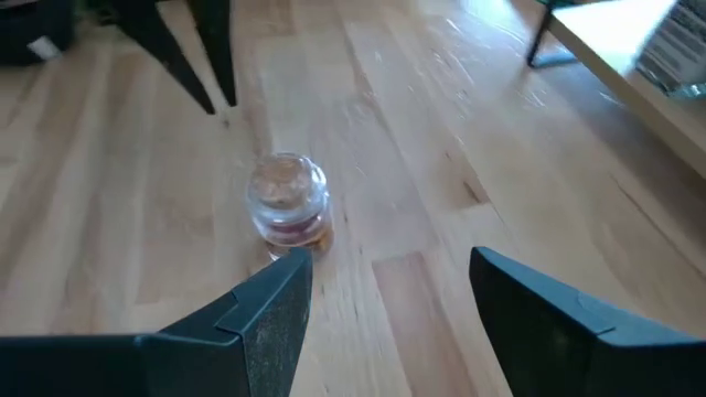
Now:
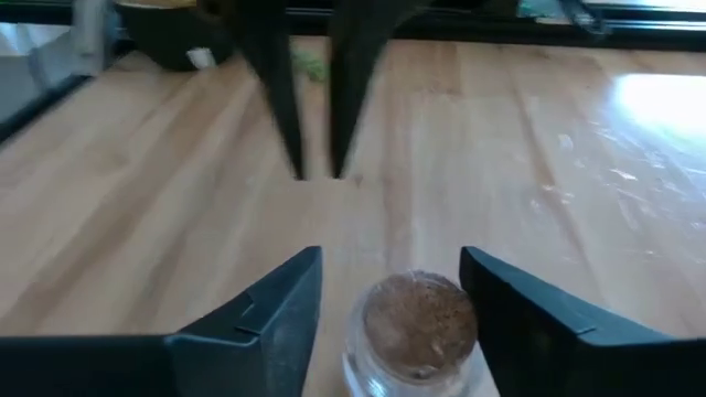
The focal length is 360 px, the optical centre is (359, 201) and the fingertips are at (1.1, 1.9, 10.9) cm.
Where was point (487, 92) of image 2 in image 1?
[316, 27]
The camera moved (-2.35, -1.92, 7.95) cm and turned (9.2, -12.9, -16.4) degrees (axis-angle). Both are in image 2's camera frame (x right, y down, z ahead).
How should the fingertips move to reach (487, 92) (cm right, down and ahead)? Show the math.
Same point in image 1: (316, 27)
Lens distortion: small
Without the rotation = (316, 27) rotated by (-9.2, 12.9, 16.4) degrees = (437, 98)
Disparity in x = 437 − 487 = -50 px
Pixels from centre = 437 − 359 = 78 px
Depth = (focal length × move right − pixels from centre × move ahead) ÷ disparity = (360 × (-2.35) − 78 × 7.95) ÷ (-50) = (-846 − 620.1) ÷ (-50) = -1466.1 ÷ (-50) = 29.3 cm
Right of the camera = (x − centre x) × depth ÷ focal length = (487 − 359) × 29.3 ÷ 360 = 10.4 cm
Down from the camera = (y − centre y) × depth ÷ focal length = (92 − 201) × 29.3 ÷ 360 = -8.9 cm
Offset = (right, down, depth) − fingertips = (10.4, -8.9, 29.3) − (1.1, 1.9, 10.9) = (9.3, -10.8, 18.4) cm
If I closed now, would that point be between the fingertips? no
